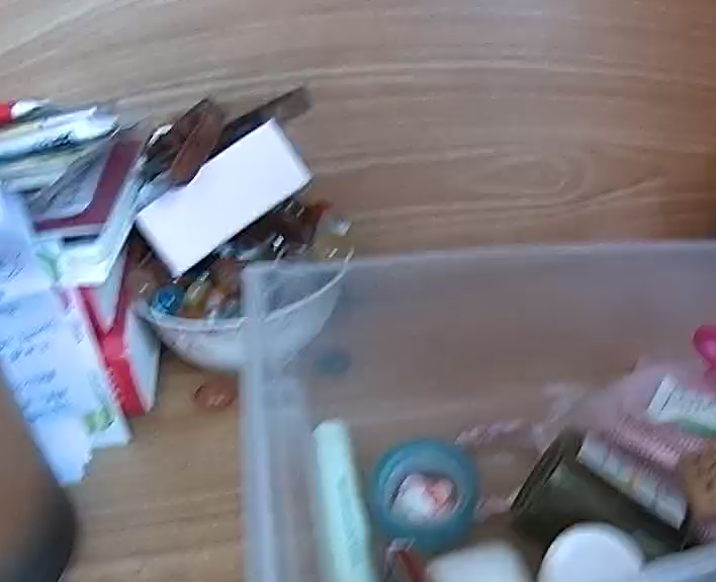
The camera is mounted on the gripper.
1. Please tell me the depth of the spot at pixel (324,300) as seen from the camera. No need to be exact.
10 inches.
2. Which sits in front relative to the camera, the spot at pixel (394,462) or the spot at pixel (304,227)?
The spot at pixel (394,462).
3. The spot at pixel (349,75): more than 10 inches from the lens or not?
Yes.
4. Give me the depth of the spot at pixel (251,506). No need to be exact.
6 inches.
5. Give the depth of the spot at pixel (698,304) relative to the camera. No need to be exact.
11 inches.
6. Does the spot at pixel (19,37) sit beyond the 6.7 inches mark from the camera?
Yes.
